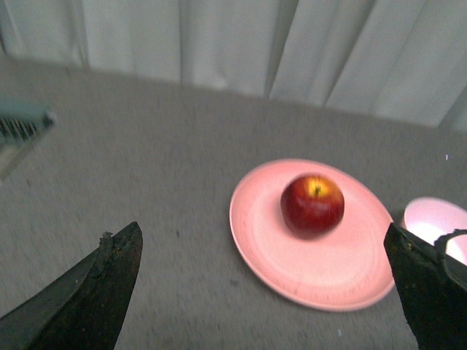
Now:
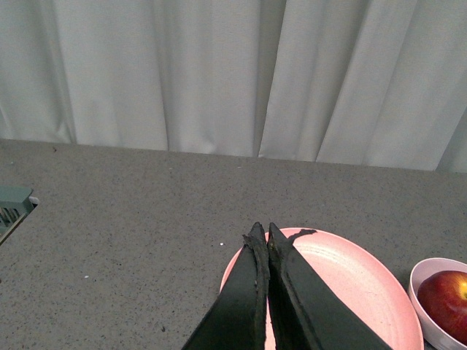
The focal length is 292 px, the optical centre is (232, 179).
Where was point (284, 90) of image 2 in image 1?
[304, 28]
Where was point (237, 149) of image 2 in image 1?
[249, 86]
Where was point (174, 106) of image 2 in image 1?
[190, 36]
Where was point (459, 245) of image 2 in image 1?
[446, 192]
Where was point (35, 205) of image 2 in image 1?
[51, 121]
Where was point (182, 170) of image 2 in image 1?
[194, 102]
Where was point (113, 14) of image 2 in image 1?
out of view
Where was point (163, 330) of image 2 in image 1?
[177, 233]
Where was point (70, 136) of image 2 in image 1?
[82, 57]
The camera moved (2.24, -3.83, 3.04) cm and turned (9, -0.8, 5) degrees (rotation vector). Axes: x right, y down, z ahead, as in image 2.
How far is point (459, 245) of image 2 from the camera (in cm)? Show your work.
Match in image 1: (446, 192)
Lens distortion: small
Corrected for the turn = (446, 192) rotated by (-9, 0.8, -5) degrees = (458, 219)
Shift in y = 219 − 245 = -26 px
Pixels from centre = 219 − 179 = 40 px
Depth = (focal length × move down − pixels from centre × move ahead) ÷ shift = (292 × (-3.83) − 40 × 3.04) ÷ (-26) = (-1118.36 − 121.6) ÷ (-26) = -1239.96 ÷ (-26) = 47.7 cm
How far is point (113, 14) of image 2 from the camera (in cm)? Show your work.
Match in image 1: out of view, so can't triangulate
Depth ≈ 48.8 cm
